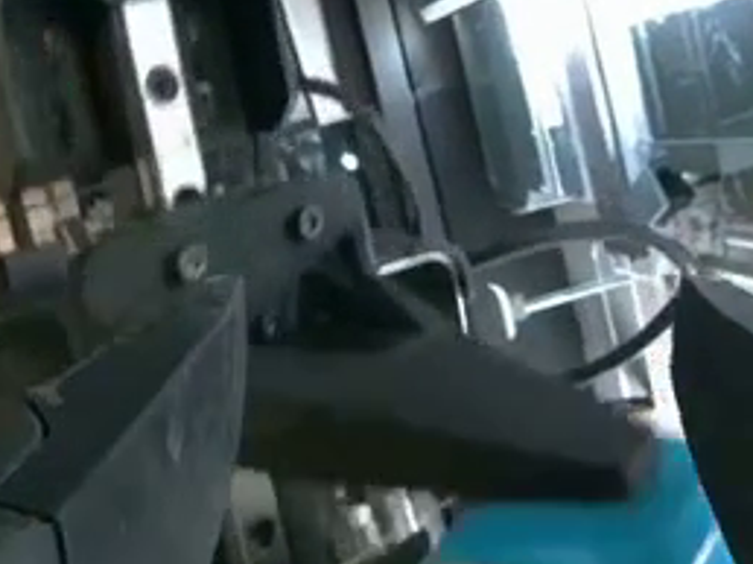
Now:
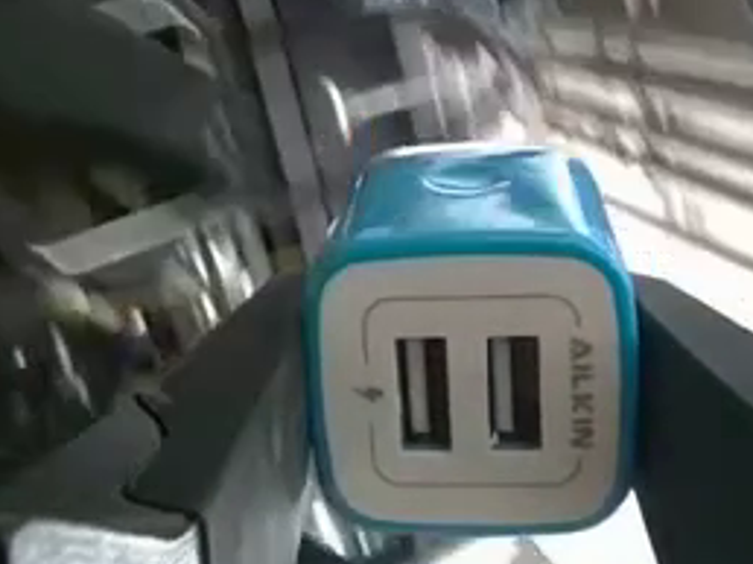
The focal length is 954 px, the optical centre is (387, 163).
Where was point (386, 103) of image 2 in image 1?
[552, 301]
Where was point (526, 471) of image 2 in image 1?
moved
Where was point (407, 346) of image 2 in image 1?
moved
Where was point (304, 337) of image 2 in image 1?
on the gripper
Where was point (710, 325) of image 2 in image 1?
on the gripper
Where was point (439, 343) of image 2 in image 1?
moved
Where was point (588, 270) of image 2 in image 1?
moved
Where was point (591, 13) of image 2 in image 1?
out of view
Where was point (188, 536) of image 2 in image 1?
on the gripper
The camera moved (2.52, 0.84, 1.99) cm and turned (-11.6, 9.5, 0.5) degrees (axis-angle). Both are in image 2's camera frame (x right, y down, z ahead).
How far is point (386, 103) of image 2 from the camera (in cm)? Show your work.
In image 1: (552, 301)
Lens distortion: small
With the camera's turn undone = (552, 301) rotated by (11.6, -9.5, -0.5) degrees = (391, 105)
Disparity in x = 391 - 386 = 5 px, too small to triangulate
Depth by eye ≈ 427.8 cm
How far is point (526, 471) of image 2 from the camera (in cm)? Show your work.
In image 1: it moved, so can't triangulate
Depth by eye ≈ 9.3 cm
